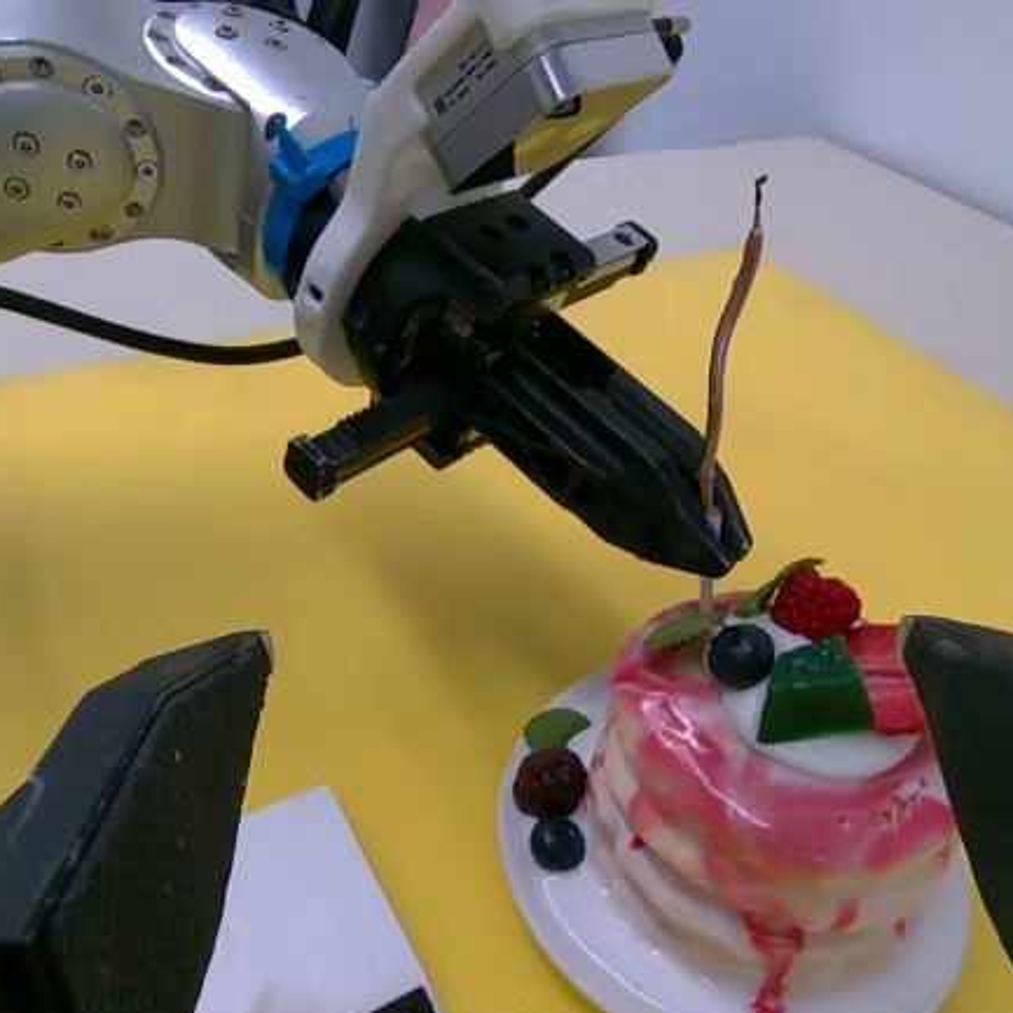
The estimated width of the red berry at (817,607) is 0.018 m.
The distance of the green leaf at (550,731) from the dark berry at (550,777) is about 0.022 m.
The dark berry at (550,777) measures 0.019 m across.
